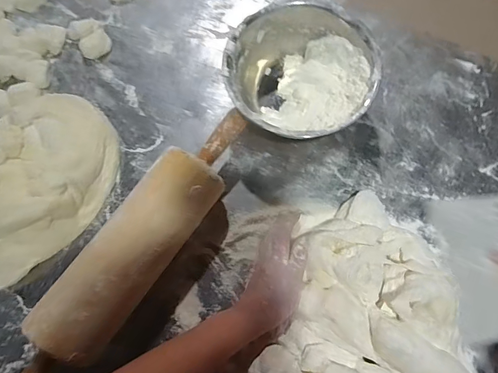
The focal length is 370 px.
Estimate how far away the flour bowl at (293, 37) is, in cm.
49.8
